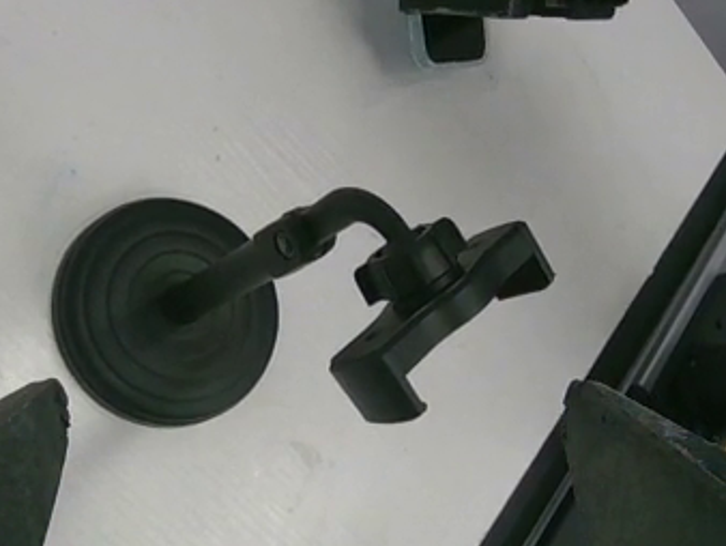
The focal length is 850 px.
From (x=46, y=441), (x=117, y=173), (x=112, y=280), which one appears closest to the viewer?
(x=46, y=441)

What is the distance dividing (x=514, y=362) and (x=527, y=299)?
4.3 centimetres

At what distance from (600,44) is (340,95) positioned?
0.243 m

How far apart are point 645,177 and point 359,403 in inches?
17.91

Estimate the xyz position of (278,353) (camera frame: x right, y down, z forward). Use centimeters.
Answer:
(-4.5, 4.2, 44.0)

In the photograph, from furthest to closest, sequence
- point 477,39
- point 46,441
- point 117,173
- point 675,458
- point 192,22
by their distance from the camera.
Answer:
point 477,39 > point 192,22 > point 117,173 > point 46,441 > point 675,458

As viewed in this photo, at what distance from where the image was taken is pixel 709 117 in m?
0.691

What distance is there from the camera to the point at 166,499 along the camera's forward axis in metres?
0.392

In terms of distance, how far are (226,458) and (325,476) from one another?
0.185 feet

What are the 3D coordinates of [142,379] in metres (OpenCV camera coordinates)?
(-0.102, 0.049, 0.386)

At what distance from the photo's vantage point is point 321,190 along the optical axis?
47.8cm

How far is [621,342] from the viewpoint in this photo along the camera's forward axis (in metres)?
0.580

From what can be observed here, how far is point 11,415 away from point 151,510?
283mm

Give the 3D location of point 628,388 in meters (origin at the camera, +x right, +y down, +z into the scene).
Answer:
(0.176, 0.077, 0.568)

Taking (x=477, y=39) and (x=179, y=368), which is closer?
(x=179, y=368)

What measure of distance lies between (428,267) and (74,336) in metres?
0.204

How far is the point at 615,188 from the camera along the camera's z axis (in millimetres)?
612

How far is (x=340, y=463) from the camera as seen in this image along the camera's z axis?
445mm

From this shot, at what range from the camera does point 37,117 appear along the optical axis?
15.76 inches

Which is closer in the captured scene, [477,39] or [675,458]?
[675,458]

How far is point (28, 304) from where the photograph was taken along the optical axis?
37.9 cm

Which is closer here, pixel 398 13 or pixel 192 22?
pixel 192 22

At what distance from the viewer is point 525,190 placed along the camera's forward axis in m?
0.562
